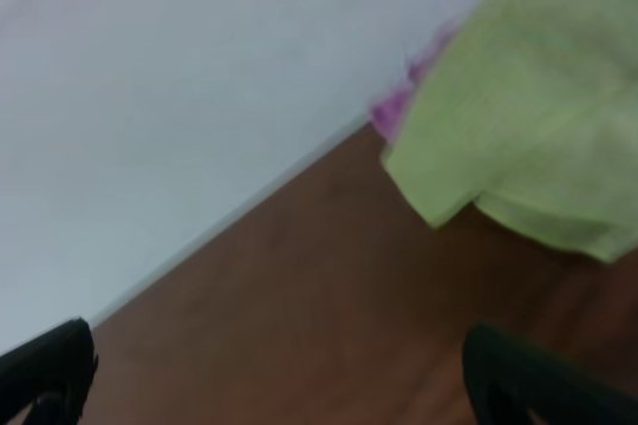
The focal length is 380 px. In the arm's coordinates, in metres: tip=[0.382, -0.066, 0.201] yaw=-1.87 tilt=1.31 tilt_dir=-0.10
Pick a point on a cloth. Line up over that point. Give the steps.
Cloth: at (527, 143)
Spot straight below the gripper: below the image
Offset right in the image ≈ 0.113 m
Offset up in the image ≈ 0.200 m
Image right, in the arm's axes = (cos(yaw), sin(yaw)) = (cos(-1.87), sin(-1.87)) = (-0.295, -0.956)
Image up, in the arm's axes = (-sin(yaw), cos(yaw)) = (0.956, -0.295)
Move = offset right × image right + offset up × image up = 0.113 × (-0.295, -0.956) + 0.200 × (0.956, -0.295) = (0.158, -0.167) m
New position = tip + move = (0.382, -0.066) + (0.158, -0.167) = (0.540, -0.233) m
Distance to move = √(0.158² + (-0.167)²) = 0.230 m
Lined up before moving (within 0.02 m)? 0.230 ≥ 0.02, so no
